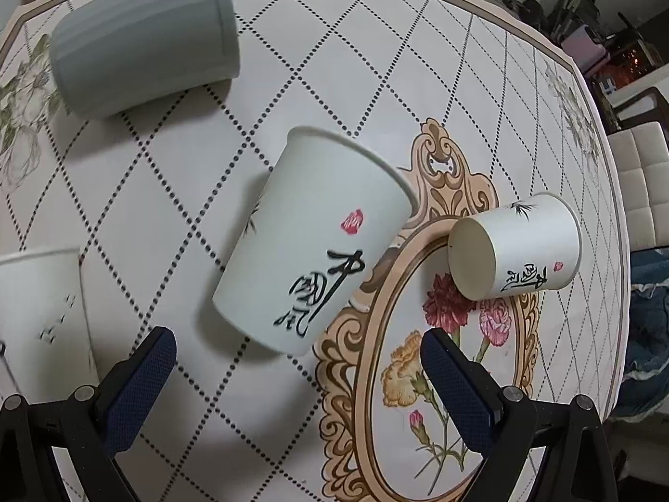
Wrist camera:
[request] The white paper cup near 333,206 — how long is it in cm?
[reply] About 9 cm.
[request] Looking at the picture, what's the actual width of the white paper cup near 333,206 in cm?
[reply] About 6 cm.
